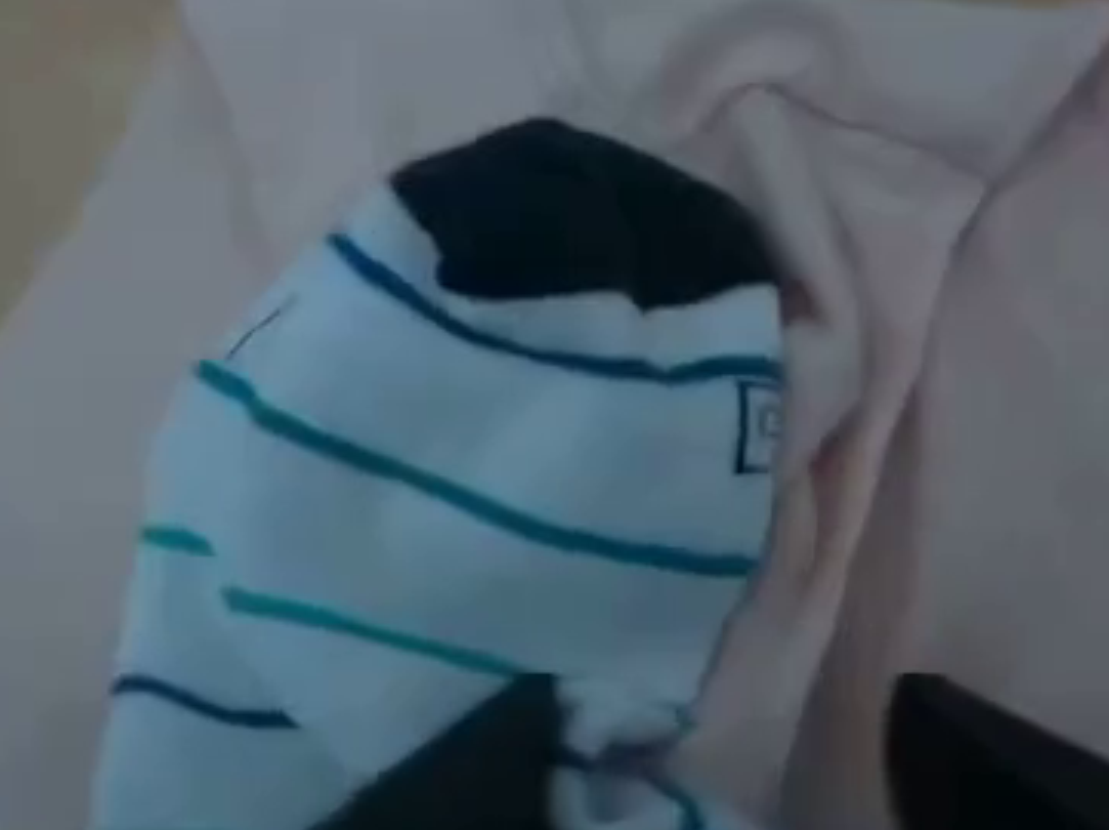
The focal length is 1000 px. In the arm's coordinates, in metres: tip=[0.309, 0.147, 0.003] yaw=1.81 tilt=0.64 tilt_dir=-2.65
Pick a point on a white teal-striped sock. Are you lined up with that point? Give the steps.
White teal-striped sock: pixel (474, 570)
Spot straight below the gripper: (729, 711)
Gap right in the picture ≈ -0.024 m
Gap up in the picture ≈ 0.013 m
Picture right, in the arm's axes = (cos(yaw), sin(yaw)) = (cos(1.81), sin(1.81)) = (-0.237, 0.972)
Picture up, in the arm's axes = (-sin(yaw), cos(yaw)) = (-0.972, -0.237)
Move = gap right · picture right + gap up · picture up = -0.024 · (-0.237, 0.972) + 0.013 · (-0.972, -0.237) = (-0.007, -0.026) m
Target = tip + move = (0.309, 0.147) + (-0.007, -0.026) = (0.302, 0.121) m
Distance to move = √((-0.007)² + (-0.026)²) = 0.027 m
Lined up (within 0.02 m)? 0.027 ≥ 0.02, so no
